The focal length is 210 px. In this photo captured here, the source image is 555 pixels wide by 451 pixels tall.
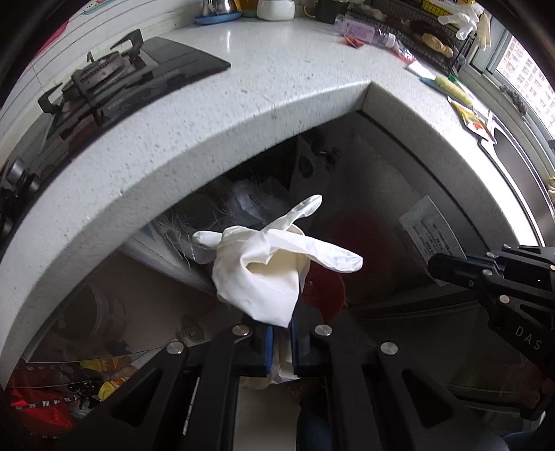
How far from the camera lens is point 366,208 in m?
0.38

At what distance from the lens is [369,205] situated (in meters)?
0.37

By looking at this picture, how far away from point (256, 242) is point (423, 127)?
23.0 centimetres

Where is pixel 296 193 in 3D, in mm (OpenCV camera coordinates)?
(44, -109, 579)

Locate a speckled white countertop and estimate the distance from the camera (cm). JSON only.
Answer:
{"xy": [242, 114], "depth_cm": 14.5}

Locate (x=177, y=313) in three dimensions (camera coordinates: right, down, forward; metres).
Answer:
(-0.442, 0.350, 0.783)

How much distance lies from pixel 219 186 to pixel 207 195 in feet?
0.10

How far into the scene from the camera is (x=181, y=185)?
0.503 ft

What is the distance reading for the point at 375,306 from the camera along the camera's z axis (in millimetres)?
598

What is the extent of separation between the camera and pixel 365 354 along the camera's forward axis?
0.207 feet

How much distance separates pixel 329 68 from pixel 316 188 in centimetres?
30.3

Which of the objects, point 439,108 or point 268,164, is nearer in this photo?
point 439,108

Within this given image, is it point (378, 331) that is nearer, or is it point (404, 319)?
point (404, 319)

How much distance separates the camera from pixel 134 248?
21.4 cm

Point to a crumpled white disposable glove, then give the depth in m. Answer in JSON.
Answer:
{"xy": [263, 274], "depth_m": 0.091}

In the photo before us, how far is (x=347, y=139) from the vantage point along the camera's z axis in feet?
0.99

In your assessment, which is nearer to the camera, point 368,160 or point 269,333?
point 269,333

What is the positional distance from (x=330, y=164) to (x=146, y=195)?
1.083 feet

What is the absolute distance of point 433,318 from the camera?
37.0 cm
